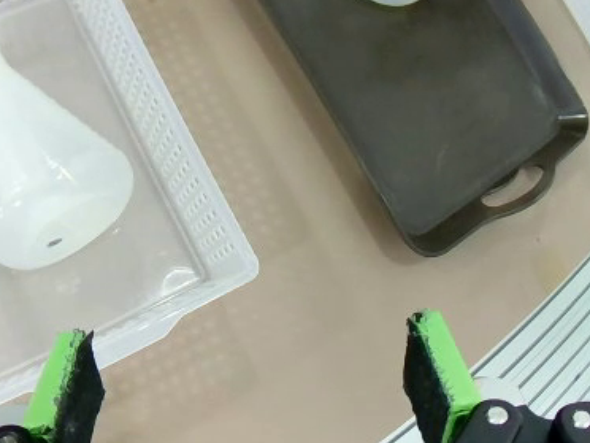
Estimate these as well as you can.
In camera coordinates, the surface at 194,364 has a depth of 15.6 inches.
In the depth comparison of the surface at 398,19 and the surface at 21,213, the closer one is the surface at 21,213.
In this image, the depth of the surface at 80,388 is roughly 4.7 inches.
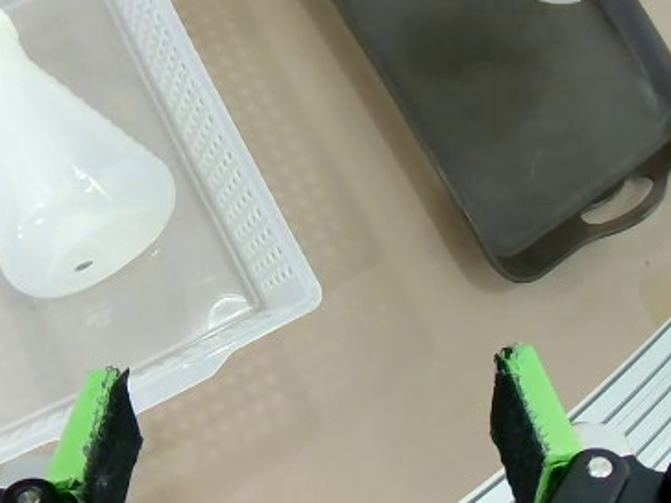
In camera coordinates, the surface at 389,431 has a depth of 16.7 inches.
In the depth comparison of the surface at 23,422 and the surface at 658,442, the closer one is the surface at 23,422.
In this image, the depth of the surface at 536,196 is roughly 19.3 inches.
